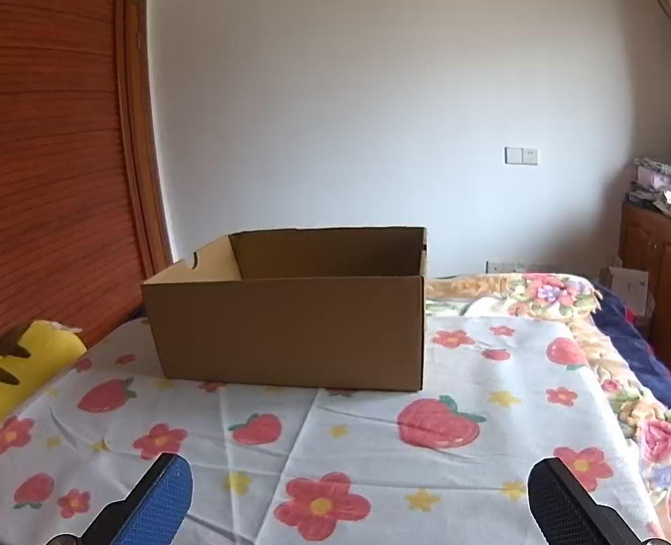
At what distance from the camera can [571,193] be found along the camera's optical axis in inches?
75.39

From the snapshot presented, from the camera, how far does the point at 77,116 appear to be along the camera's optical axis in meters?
0.958

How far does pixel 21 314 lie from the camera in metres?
0.778

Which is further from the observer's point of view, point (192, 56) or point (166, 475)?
point (192, 56)

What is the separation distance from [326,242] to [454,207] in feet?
5.267

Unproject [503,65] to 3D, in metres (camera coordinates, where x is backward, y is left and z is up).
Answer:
(-1.789, -0.797, 1.054)

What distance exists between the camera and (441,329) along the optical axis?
539 millimetres

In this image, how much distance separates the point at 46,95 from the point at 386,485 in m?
1.146

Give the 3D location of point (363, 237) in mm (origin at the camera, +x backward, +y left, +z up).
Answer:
(-598, -40, 50)

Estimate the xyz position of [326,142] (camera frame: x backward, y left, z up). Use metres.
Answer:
(-2.077, 0.051, 0.666)

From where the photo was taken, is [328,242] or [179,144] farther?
[179,144]

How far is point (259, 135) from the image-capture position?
2121 millimetres

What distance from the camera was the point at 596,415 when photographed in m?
0.336

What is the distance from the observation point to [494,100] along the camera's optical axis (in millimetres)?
1858

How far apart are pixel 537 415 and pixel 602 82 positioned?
83.28 inches

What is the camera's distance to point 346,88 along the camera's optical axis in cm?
197.2

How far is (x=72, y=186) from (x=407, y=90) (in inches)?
61.41

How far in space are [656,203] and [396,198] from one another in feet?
4.236

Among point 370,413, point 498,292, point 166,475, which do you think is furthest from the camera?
point 498,292

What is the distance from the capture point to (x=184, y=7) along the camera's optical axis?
6.349ft

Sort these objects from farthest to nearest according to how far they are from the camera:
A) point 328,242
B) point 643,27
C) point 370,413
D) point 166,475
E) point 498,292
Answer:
1. point 643,27
2. point 498,292
3. point 328,242
4. point 370,413
5. point 166,475

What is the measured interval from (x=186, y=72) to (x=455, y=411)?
7.570 feet

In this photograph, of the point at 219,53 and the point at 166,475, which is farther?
the point at 219,53
